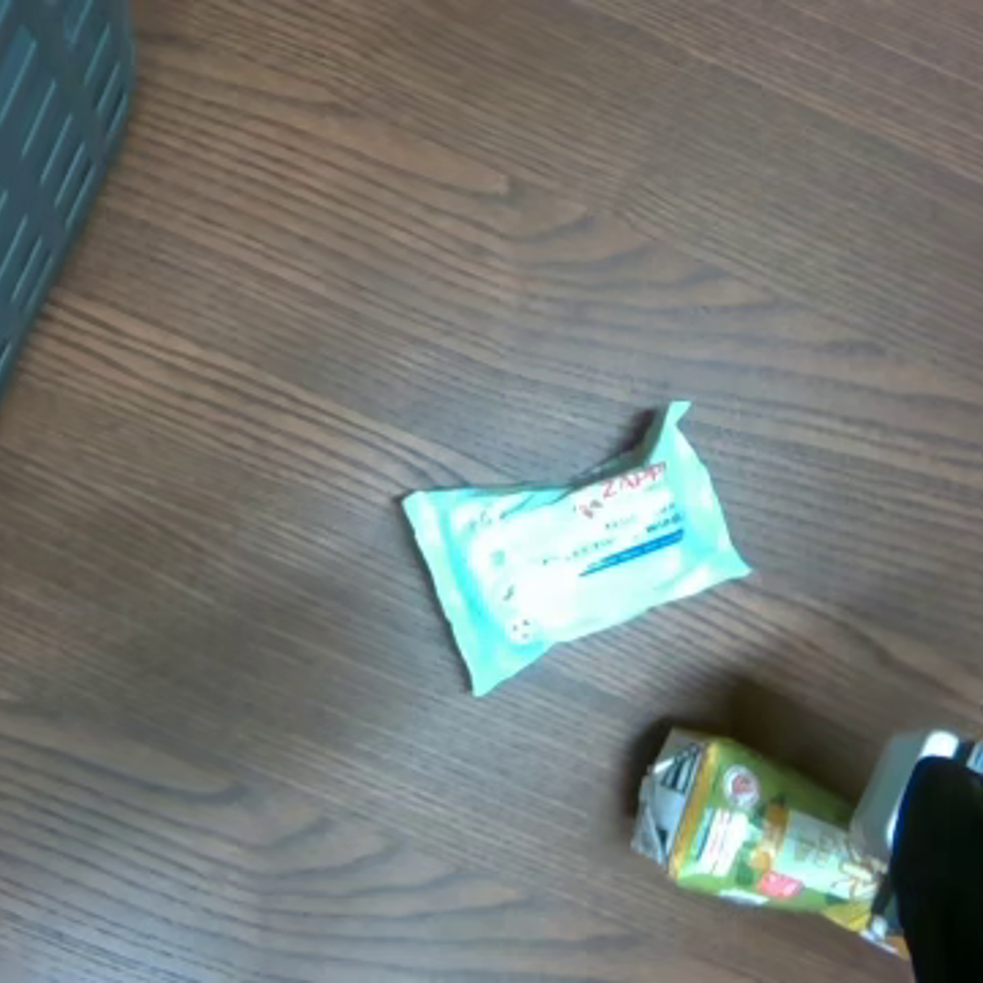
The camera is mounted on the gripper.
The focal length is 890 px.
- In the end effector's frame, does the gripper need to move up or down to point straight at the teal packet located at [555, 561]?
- Move the gripper down.
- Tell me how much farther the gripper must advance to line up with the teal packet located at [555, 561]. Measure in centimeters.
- Roughly 23.2 cm ahead of the tips.
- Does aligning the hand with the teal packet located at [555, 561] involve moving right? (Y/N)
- Y.
